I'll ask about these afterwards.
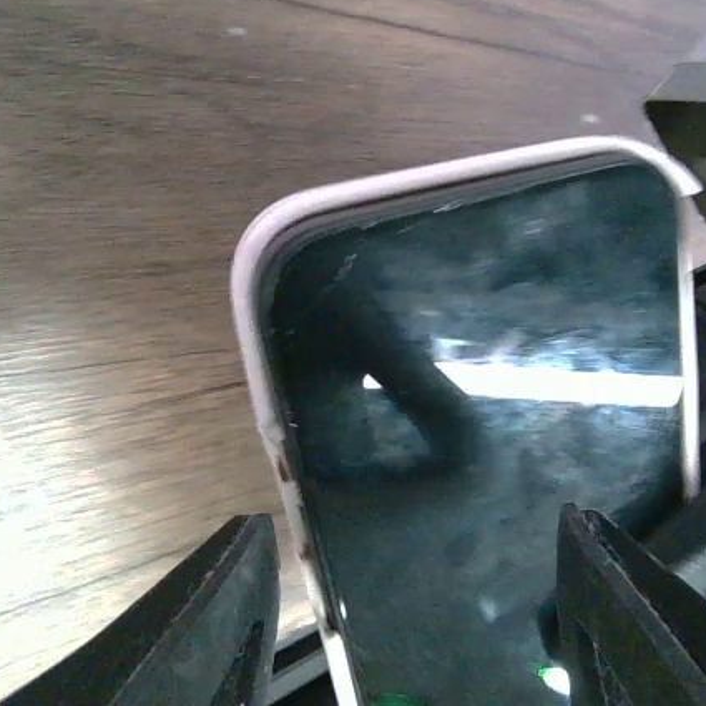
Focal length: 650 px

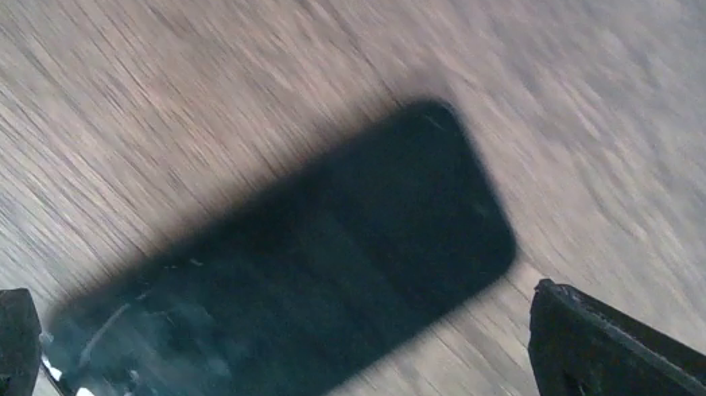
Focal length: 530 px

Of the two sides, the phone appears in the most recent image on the left.
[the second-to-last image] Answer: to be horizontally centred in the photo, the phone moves left.
